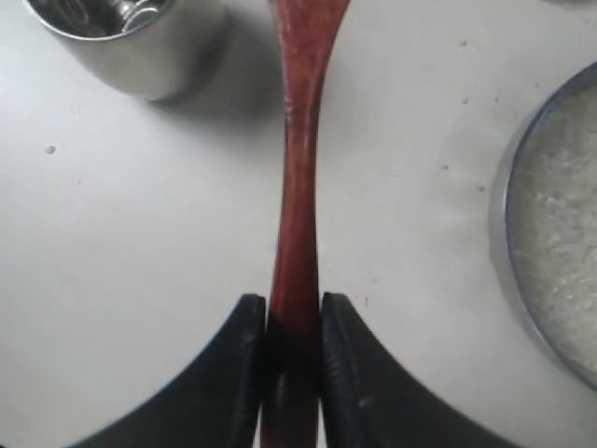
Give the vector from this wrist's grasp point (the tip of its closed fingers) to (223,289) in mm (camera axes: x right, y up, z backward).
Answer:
(-38, -12, -117)

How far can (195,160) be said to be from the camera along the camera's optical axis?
0.24 metres

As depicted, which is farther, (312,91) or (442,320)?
(442,320)

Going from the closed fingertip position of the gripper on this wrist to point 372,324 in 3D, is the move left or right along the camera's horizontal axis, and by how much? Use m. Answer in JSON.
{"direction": "right", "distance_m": 0.039}

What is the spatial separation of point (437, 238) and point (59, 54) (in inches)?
8.90

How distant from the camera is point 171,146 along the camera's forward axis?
246mm

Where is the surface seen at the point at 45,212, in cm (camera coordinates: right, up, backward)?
(-13.3, -0.4, -24.6)

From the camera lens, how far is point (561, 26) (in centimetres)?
24.4

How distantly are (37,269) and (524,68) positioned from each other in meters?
0.28

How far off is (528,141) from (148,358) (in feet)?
0.67

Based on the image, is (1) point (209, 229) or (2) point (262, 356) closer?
(2) point (262, 356)

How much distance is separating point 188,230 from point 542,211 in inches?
6.54

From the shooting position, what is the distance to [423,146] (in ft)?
0.79

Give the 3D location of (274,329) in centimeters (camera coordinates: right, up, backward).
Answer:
(-0.5, -2.8, -10.4)

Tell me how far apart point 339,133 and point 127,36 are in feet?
0.38

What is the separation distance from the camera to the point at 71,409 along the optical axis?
0.769ft

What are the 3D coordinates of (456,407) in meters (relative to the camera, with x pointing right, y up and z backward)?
(0.078, -0.099, -0.228)

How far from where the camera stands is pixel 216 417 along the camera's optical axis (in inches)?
2.56

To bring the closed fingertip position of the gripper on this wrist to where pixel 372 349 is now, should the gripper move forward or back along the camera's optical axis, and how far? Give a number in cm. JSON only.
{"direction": "back", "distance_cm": 3.2}

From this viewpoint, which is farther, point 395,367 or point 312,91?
point 312,91

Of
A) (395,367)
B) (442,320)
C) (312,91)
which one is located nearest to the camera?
(395,367)

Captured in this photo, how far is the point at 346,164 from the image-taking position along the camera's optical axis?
0.24 metres

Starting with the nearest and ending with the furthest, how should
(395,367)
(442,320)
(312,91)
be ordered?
(395,367), (312,91), (442,320)

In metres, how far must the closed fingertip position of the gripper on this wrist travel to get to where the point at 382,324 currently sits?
0.12

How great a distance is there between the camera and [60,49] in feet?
0.84

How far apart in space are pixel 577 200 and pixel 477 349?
0.284 ft

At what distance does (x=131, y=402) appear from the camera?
234 millimetres
